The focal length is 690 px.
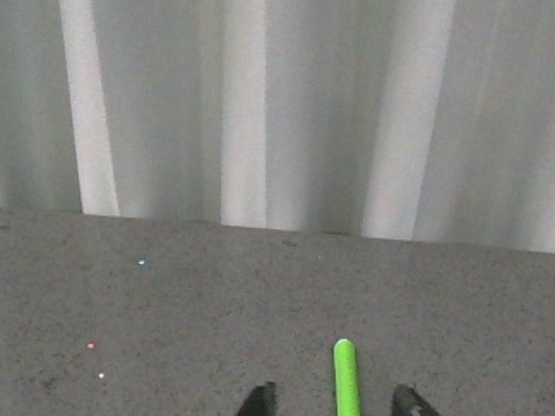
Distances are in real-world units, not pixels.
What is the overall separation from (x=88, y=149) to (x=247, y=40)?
7.50 inches

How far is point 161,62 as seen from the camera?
649 millimetres

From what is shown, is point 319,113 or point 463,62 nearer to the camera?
point 463,62

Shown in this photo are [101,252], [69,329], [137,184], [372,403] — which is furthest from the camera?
[137,184]

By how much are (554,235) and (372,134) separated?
0.211 metres

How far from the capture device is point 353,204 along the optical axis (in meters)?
0.709

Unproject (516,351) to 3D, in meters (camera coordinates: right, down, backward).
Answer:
(0.189, 0.114, -0.536)

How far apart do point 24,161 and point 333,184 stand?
32.3 cm

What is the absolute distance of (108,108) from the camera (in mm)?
630

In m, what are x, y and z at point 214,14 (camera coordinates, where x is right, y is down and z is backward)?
(-0.055, -0.168, -0.612)

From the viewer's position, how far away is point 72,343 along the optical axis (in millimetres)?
517

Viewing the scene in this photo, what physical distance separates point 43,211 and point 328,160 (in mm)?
299

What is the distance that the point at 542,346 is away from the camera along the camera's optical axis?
54.6 cm

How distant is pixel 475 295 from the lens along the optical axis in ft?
1.997

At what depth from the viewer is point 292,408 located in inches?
18.27

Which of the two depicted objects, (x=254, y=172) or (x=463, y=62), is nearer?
(x=463, y=62)

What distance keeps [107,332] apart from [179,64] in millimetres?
266

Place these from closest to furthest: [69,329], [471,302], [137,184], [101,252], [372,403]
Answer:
[372,403]
[69,329]
[471,302]
[101,252]
[137,184]

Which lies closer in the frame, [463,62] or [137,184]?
[463,62]

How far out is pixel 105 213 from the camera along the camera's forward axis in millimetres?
701

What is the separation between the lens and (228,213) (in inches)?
27.64

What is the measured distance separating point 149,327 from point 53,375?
0.087 meters

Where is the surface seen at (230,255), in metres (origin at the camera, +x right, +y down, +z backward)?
(-0.045, 0.046, -0.649)
